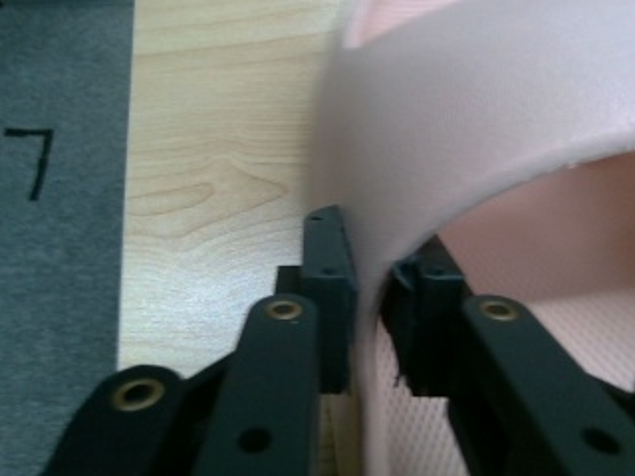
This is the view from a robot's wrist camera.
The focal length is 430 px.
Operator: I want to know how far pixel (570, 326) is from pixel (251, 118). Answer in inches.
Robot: From pixel (570, 326) to pixel (251, 118) it is 5.2 inches.
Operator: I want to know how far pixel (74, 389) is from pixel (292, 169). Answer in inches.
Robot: From pixel (74, 389) to pixel (292, 169) it is 31.6 inches.
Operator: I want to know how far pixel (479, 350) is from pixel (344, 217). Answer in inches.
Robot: From pixel (479, 350) to pixel (344, 217) it is 1.8 inches.
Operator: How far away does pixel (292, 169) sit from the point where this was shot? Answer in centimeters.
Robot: The camera sees pixel (292, 169) at a depth of 15.4 centimeters.
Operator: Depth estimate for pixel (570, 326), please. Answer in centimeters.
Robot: In camera coordinates, pixel (570, 326) has a depth of 13.8 centimeters.
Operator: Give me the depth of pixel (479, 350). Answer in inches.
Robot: From the lens, pixel (479, 350) is about 2.6 inches away.
